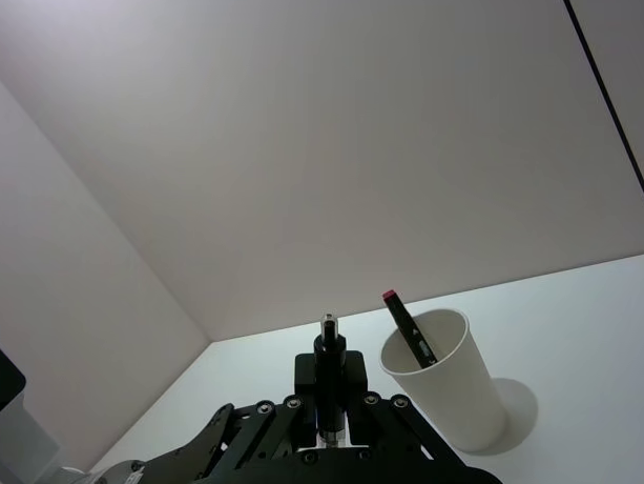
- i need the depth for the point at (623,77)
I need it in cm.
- 39.7 cm from the camera.
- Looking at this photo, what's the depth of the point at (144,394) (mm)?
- Roughly 918 mm.
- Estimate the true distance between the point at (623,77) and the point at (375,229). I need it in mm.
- About 343 mm, straight-line.
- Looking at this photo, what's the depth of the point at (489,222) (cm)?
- 54.1 cm.
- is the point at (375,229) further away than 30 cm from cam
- yes
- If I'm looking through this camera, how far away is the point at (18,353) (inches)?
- Around 30.7 in.
